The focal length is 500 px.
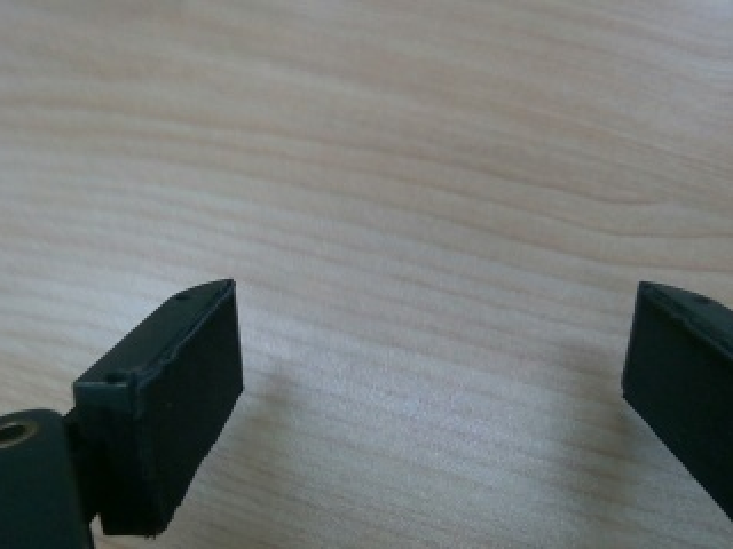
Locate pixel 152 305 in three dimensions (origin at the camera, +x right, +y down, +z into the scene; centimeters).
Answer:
(-5.3, 0.8, 12.6)

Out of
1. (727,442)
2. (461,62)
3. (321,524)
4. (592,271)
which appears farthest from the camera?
(461,62)

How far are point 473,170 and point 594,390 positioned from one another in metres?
0.066

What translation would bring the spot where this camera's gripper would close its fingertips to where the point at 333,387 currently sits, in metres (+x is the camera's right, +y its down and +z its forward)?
(-0.021, 0.019, 0.002)

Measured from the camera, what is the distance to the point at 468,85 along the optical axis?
0.499ft

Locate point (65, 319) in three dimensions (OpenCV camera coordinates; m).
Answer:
(-0.074, 0.011, 0.125)

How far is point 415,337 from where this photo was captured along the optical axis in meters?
0.118

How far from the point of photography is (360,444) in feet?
0.354

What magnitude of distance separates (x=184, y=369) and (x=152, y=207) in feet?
0.259

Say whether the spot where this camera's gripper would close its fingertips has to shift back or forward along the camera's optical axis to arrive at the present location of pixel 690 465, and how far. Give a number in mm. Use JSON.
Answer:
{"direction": "back", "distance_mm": 37}

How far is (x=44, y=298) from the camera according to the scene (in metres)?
0.128

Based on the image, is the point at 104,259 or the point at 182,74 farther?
the point at 182,74

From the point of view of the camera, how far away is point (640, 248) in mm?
125

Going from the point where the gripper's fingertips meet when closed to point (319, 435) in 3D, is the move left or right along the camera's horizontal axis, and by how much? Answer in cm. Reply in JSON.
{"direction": "left", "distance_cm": 2.4}

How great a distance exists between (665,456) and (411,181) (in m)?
0.090

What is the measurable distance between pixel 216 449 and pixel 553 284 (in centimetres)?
8.7

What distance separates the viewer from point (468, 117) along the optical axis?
0.480ft

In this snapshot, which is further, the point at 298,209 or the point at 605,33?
the point at 605,33

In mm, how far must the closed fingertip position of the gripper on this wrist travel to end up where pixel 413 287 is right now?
12

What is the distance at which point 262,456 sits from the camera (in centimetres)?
10.8

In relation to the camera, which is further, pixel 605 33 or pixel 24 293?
pixel 605 33

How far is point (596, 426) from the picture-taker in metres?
0.107

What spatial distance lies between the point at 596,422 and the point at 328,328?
0.211ft

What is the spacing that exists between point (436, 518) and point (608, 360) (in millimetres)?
53

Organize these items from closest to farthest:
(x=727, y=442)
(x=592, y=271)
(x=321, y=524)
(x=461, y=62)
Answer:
(x=727, y=442) < (x=321, y=524) < (x=592, y=271) < (x=461, y=62)

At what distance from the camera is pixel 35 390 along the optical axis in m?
0.117

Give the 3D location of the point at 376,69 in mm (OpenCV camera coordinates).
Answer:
(3, -65, 157)
